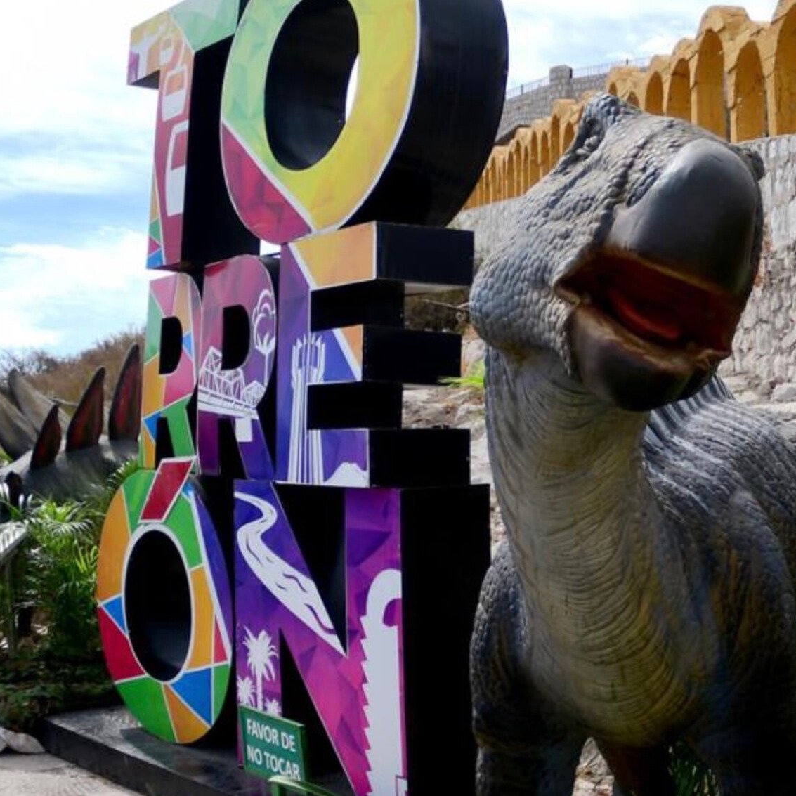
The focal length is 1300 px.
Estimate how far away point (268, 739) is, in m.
4.387
